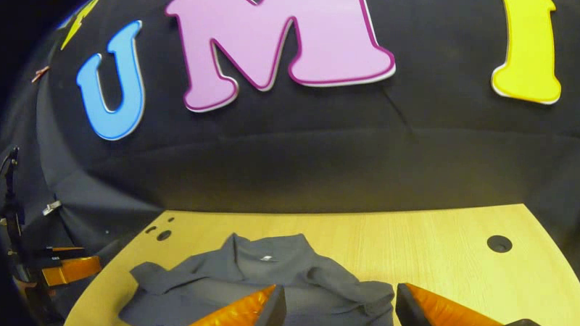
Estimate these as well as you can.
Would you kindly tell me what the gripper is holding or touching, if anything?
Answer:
It doesn't appear to be holding anything.
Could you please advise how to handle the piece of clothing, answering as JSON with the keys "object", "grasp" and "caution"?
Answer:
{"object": "dark grey garment", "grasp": "pinch the fabric gently at an edge or raised fold", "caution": "lift slowly so the cloth does not bunch up or snag"}
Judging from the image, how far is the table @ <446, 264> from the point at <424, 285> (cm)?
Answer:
6.4 cm
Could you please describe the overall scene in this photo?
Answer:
A dark grey garment lies on a light wooden table with round holes near its far corners. Behind the table hangs a black cloth backdrop with large colourful letters on it, including blue, pink and yellow ones. Orange and dark gripper fingers show at the bottom edge, and another orange and black device is partly visible at the left.
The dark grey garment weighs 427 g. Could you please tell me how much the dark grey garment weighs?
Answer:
The dark grey garment weighs 427 g.
